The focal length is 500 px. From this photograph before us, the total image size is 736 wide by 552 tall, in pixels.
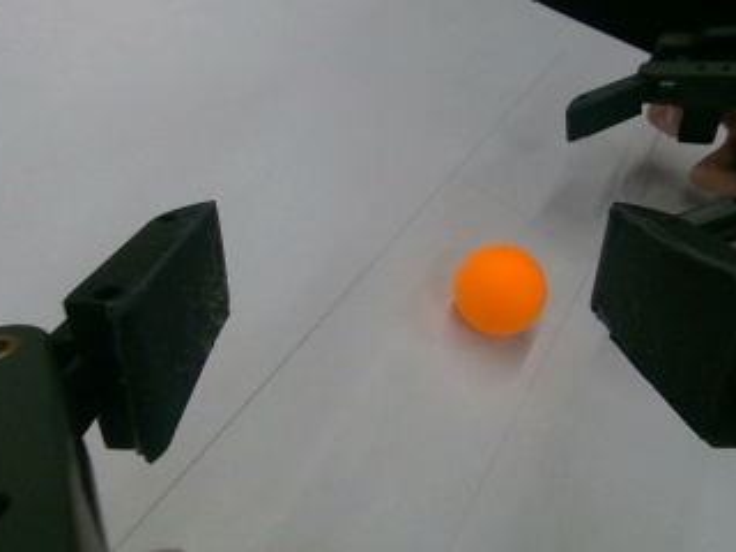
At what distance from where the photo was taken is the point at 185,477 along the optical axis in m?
0.178

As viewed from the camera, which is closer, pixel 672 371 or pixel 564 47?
pixel 672 371

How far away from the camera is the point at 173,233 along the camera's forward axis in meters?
0.089

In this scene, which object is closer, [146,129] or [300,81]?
[146,129]

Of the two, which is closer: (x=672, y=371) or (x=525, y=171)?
(x=672, y=371)

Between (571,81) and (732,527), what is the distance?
30.7 centimetres

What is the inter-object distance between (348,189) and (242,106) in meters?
0.086

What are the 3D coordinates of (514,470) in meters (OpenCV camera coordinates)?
(0.058, 0.078, 0.198)

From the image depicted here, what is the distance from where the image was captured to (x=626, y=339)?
97 mm

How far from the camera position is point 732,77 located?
23.1 cm

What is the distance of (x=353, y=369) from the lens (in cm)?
21.2

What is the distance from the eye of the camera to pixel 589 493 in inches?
7.76

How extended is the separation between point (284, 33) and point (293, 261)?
19.6cm

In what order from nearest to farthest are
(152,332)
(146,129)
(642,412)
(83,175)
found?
(152,332) → (642,412) → (83,175) → (146,129)

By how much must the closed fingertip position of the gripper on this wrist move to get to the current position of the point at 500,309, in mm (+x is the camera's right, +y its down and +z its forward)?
(48, 18, 98)

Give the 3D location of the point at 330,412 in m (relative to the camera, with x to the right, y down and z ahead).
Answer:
(-0.015, 0.055, 0.200)

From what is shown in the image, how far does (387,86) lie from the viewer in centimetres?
33.1

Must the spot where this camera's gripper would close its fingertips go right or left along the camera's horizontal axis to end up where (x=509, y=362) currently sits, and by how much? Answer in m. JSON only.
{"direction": "right", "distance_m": 0.057}

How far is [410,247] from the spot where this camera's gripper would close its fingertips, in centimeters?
14.9

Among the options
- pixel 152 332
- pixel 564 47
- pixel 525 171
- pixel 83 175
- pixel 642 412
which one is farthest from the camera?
pixel 564 47

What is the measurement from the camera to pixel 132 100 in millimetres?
284

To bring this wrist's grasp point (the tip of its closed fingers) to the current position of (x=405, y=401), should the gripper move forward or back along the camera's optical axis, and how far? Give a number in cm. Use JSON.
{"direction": "forward", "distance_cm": 10.0}

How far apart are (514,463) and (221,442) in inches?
4.51

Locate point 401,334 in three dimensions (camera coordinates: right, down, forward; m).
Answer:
(0.015, 0.026, 0.225)

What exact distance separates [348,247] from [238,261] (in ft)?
0.175

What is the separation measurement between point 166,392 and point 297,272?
0.155 meters

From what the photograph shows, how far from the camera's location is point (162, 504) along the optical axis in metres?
0.172
